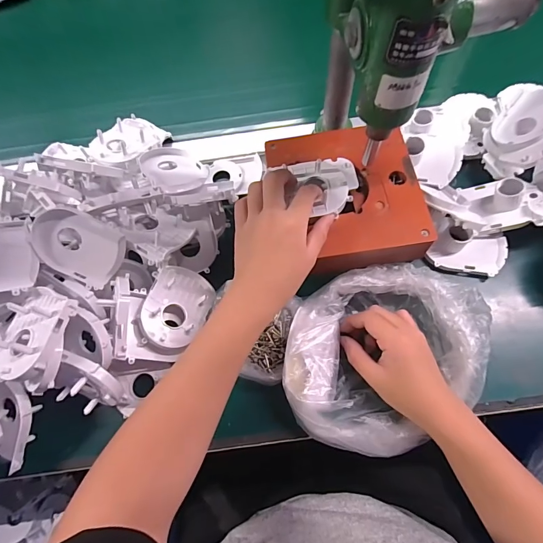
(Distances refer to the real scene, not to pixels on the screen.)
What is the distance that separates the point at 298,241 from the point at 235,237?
66 millimetres

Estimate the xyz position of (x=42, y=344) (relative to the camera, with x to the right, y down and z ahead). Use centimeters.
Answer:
(-19.5, 6.2, 30.6)

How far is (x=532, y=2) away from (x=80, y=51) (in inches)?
39.12

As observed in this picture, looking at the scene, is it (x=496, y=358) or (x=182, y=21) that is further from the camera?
(x=182, y=21)

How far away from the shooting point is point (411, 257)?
0.378 m

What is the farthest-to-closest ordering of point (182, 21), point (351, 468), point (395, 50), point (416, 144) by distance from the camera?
point (182, 21) → point (351, 468) → point (416, 144) → point (395, 50)

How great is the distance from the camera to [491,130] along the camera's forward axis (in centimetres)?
43.0

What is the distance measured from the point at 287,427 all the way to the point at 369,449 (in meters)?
0.080

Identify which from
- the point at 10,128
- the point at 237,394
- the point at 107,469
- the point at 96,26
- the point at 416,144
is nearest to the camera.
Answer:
the point at 107,469

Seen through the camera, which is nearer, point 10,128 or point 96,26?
point 10,128

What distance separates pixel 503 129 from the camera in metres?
0.429

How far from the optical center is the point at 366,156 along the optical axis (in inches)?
13.18

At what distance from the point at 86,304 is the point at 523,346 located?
0.448m

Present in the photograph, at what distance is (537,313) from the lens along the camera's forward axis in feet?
1.259

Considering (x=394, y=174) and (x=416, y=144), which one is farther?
(x=416, y=144)

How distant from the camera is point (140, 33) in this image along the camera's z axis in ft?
3.158

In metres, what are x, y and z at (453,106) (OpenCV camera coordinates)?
(0.236, -0.214, 0.471)

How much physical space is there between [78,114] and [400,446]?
105.9cm

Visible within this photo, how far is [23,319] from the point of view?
1.086 ft

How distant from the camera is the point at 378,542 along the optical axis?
11.38 inches

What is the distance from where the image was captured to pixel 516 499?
0.296 meters

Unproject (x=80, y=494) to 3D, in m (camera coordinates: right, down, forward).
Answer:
(-0.142, 0.166, 0.267)

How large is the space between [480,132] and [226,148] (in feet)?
1.040
